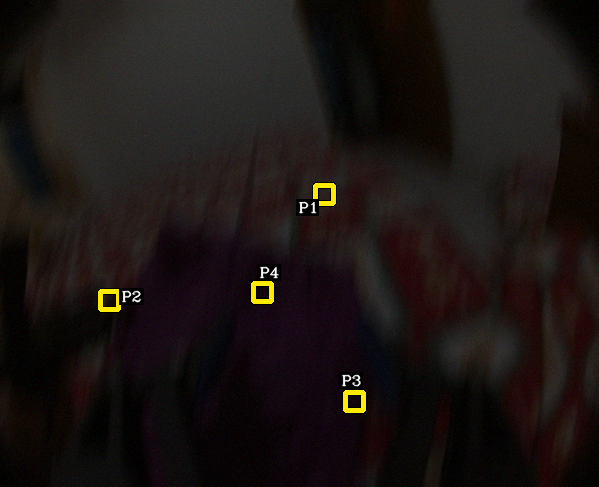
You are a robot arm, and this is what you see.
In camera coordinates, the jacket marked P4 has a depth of 21 cm.
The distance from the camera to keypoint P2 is 30 cm.
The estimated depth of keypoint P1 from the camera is 36 cm.
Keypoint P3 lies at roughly 12 cm from the camera.
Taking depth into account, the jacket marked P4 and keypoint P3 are 12 cm apart.
